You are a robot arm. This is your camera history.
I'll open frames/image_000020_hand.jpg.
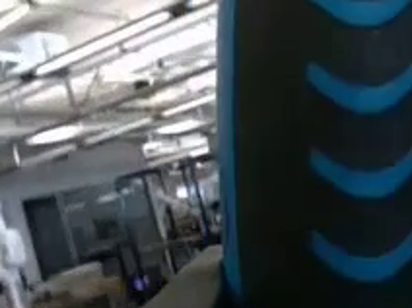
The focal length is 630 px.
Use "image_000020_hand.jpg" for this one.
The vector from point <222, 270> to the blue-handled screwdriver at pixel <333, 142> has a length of 3cm.
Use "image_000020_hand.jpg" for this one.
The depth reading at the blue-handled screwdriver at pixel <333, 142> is 7cm.
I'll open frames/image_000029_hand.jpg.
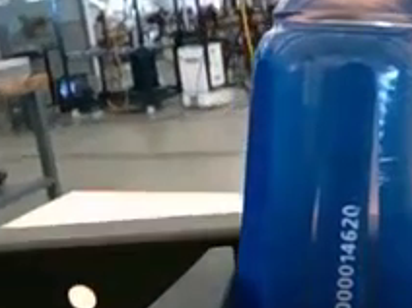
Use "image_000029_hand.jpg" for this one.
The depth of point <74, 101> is 541cm.
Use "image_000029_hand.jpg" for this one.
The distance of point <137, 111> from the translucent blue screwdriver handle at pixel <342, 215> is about 558cm.
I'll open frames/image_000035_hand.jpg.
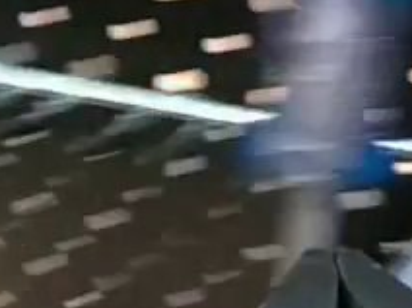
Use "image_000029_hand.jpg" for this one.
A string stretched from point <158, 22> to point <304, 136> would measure 526cm.
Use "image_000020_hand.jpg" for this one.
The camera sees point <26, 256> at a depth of 344cm.
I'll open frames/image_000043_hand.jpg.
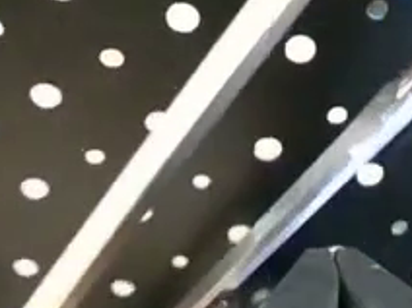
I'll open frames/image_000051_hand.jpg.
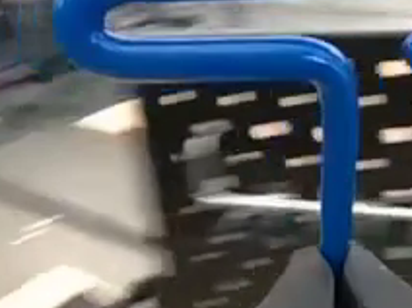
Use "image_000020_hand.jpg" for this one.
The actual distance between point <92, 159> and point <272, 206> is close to 517cm.
